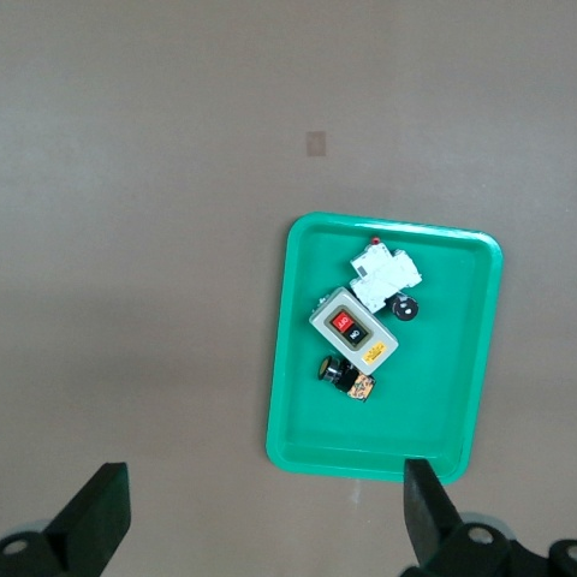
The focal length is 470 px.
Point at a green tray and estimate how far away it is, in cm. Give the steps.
Location: (418, 414)
Edge pixels: (369, 477), (398, 223)
Apparent size = sqrt((398 - 369)**2 + (477 - 223)**2) = 256 px
Actual size ~ 32.6 cm
Distance = focal length * actual size / apparent size = 470 * 32.6 / 256 = 59.9 cm
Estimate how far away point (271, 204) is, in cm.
57.7
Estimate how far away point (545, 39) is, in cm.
55.4
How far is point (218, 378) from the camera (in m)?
0.61
